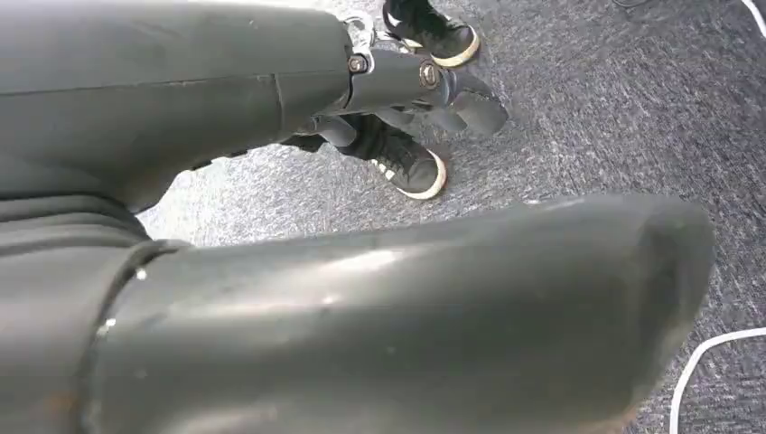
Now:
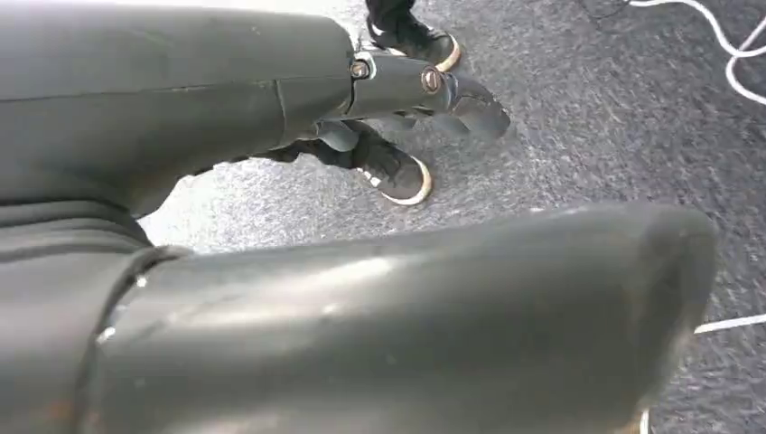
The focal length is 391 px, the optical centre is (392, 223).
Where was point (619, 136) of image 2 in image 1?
[649, 131]
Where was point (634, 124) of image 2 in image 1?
[665, 119]
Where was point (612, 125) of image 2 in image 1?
[642, 119]
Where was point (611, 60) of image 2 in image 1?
[641, 51]
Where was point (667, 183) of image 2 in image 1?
[702, 181]
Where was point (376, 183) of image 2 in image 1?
[390, 176]
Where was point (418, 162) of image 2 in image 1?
[434, 155]
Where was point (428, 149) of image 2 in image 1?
[446, 143]
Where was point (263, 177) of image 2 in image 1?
[274, 170]
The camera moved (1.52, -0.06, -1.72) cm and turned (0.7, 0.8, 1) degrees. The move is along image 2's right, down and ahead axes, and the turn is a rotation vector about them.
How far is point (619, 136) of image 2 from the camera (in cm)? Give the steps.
In image 1: (649, 131)
Lens distortion: small
Corrected for the turn = (649, 131) rotated by (-0.7, -0.8, -1) degrees = (639, 132)
Parallax in x = 639 - 619 = 20 px
Pixels from centre = 639 - 392 = 247 px
Depth = (focal length × move right - pixels from centre × move ahead) / parallax = (391 × 1.52 - 247 × (-1.72)) / 20 = (594.32 - (-424.84)) / 20 = 1019.16 / 20 = 51.0 cm
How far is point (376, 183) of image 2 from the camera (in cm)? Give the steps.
In image 1: (390, 176)
Lens distortion: small
Corrected for the turn = (390, 176) rotated by (-0.7, -0.8, -1) degrees = (384, 181)
Parallax in x = 384 - 376 = 8 px, too small to triangulate
Depth by eye ≈ 68.9 cm
